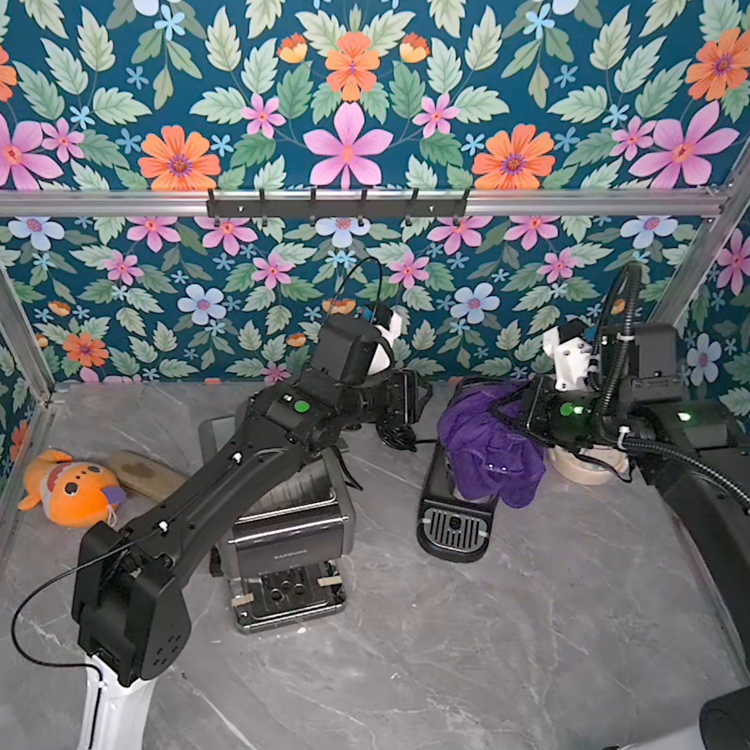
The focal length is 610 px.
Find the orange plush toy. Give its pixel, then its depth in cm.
(80, 494), 95.6 cm
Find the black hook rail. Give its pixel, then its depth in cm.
(365, 207), 93.3 cm
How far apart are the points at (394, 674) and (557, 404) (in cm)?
45.0
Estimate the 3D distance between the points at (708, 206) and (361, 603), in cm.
81.4
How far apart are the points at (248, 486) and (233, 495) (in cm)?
1.7
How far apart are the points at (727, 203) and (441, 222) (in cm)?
43.2
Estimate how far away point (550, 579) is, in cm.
96.7
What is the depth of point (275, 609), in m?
0.891
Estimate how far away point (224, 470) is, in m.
0.564
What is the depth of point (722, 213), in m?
0.950
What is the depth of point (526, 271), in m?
1.066
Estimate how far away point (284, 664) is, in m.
0.881
